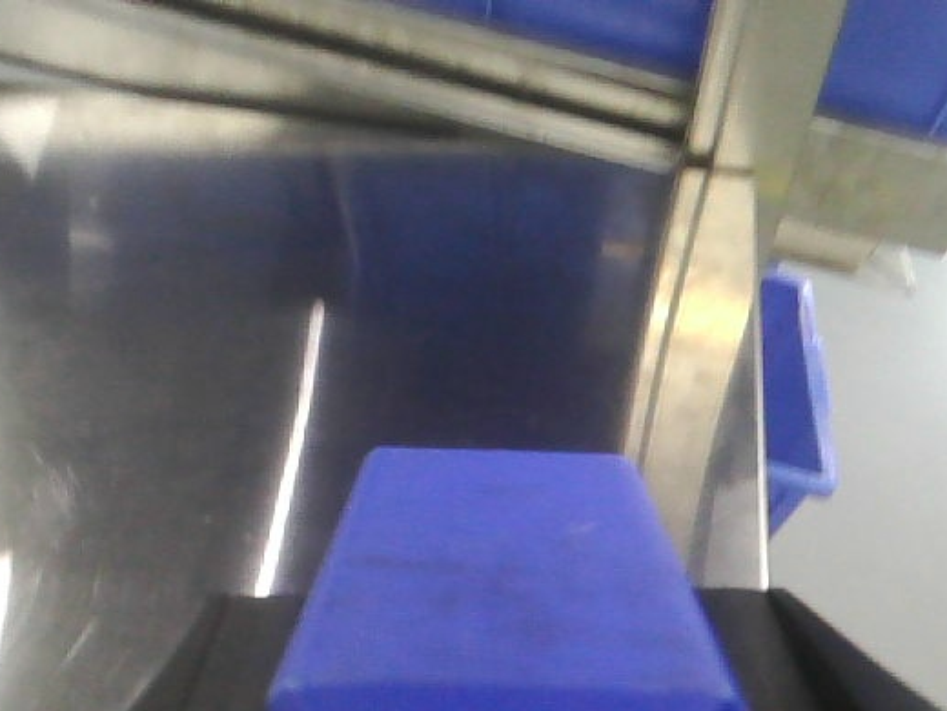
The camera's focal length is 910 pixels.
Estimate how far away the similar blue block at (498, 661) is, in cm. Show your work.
Actual size ~ 3.7 cm
Edges: (283, 661), (723, 661)
Size in the image = 723 - 283 = 440 px
Depth = focal length * actual size / size in the image = 910 * 3.7 / 440 = 7.7 cm
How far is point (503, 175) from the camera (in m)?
0.53
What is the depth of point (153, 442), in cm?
36.5
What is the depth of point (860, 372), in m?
1.49
